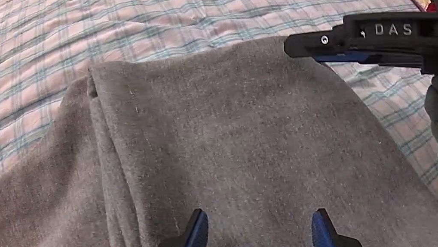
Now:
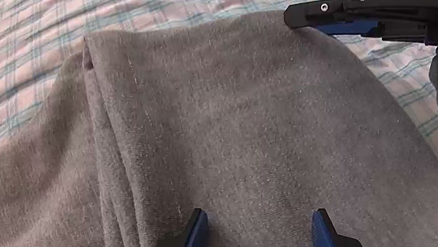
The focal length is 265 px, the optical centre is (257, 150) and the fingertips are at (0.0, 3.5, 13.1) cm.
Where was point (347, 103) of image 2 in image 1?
[331, 127]
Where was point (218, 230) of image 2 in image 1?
[214, 243]
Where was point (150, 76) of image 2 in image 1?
[150, 105]
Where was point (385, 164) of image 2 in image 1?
[366, 184]
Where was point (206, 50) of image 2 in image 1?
[200, 80]
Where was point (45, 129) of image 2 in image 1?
[53, 152]
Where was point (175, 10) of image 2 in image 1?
[171, 36]
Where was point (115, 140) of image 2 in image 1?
[119, 163]
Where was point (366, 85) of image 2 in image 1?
[350, 109]
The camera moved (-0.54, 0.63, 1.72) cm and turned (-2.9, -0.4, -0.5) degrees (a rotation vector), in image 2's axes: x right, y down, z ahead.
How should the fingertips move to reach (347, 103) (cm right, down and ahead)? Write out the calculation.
Match in image 1: (331, 127)
Lens distortion: too large to triangulate
Estimated depth ~ 17.4 cm
Right of the camera ~ 6.2 cm
Down from the camera ~ -3.2 cm
Offset = (right, down, depth) - fingertips = (6.2, -3.2, 17.4) - (0.0, 3.5, 13.1) = (6.2, -6.7, 4.3) cm
Between the fingers? no
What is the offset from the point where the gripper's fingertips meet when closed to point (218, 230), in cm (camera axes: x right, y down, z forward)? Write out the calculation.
Match in image 1: (214, 243)
Lens distortion: small
With the camera's turn undone = (214, 243) rotated by (2.9, 0.4, 0.5) degrees = (216, 228)
Parallax in x = 216 - 218 = -2 px, too small to triangulate
Estimated depth ~ 12.2 cm
Right of the camera ~ -1.9 cm
Down from the camera ~ 3.8 cm
Offset = (right, down, depth) - fingertips = (-1.9, 3.8, 12.2) - (0.0, 3.5, 13.1) = (-1.9, 0.3, -0.9) cm
Between the fingers? yes
